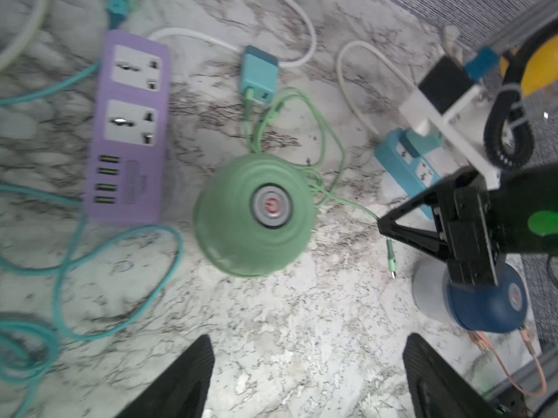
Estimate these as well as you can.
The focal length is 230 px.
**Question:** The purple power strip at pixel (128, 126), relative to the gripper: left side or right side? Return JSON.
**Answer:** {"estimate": "left"}

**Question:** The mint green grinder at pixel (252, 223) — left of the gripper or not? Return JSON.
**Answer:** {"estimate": true}

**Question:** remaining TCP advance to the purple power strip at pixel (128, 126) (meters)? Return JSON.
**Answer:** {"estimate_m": 0.136}

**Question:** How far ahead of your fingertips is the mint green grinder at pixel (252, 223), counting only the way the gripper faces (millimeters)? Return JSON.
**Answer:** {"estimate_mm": 61}

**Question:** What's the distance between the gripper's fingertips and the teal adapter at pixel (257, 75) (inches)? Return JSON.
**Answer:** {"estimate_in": 10.3}

